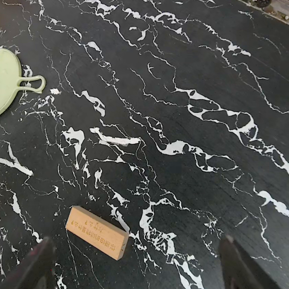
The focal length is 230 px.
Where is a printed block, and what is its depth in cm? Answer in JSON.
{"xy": [97, 232], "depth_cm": 26.1}
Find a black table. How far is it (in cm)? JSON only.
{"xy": [246, 87], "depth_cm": 25.1}
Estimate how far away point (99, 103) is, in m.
0.316
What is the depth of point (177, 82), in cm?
28.2
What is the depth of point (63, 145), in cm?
32.2
